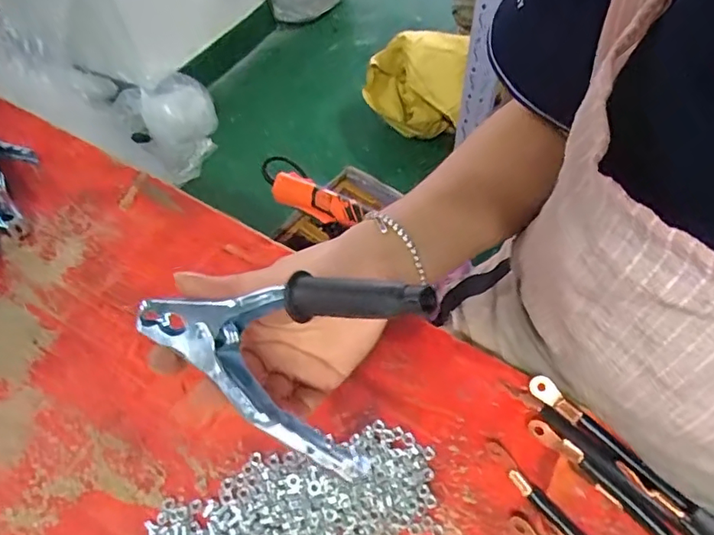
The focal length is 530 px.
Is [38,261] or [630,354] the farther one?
[38,261]

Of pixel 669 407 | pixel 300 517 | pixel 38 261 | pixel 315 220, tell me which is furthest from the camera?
pixel 315 220

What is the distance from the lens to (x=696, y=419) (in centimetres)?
20.9

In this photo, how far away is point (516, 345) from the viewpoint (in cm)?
41.5

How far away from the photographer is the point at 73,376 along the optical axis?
39.8 centimetres

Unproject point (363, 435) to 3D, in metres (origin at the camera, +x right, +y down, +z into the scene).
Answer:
(0.004, 0.112, 0.355)

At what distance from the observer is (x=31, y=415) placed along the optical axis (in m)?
0.380

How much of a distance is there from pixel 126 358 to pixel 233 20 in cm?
204.4

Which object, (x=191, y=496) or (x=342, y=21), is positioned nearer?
(x=191, y=496)

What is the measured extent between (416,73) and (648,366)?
57.32 inches

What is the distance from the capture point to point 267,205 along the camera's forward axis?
1.658 meters

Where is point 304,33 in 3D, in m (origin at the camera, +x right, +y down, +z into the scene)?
(-0.193, -0.866, 1.956)

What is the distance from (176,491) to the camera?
1.124ft

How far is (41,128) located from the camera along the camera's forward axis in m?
0.572

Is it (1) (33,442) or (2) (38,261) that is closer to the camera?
(1) (33,442)

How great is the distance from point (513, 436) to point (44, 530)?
30.8cm

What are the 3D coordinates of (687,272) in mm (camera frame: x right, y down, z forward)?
(112, 2, 179)

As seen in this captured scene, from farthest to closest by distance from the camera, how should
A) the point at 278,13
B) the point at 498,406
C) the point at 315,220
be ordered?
the point at 278,13 → the point at 315,220 → the point at 498,406

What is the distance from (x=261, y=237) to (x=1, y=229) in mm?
227

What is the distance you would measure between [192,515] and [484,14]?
44.31 inches

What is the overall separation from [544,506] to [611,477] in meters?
0.046

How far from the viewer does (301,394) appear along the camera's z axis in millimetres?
297

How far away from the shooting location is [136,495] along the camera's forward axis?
34.4cm
